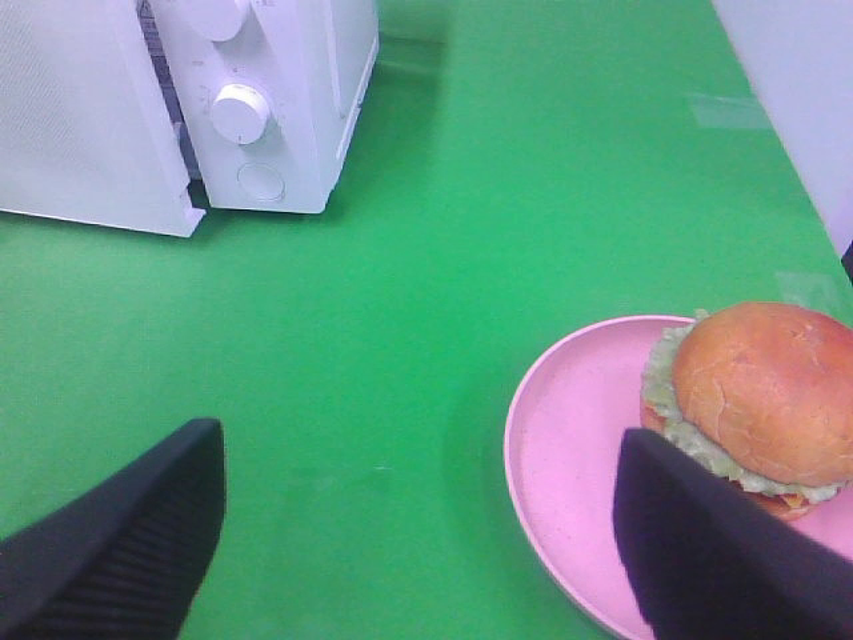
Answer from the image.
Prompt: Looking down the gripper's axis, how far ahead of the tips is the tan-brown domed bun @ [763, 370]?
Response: 18.6cm

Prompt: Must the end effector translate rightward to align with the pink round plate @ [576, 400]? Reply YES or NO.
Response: YES

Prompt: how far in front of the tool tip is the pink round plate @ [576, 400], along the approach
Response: 26.1cm

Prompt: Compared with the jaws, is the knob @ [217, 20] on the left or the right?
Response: left

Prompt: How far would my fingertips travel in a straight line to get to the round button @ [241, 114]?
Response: 37.7cm

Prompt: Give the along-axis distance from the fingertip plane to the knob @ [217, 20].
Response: 33.0cm

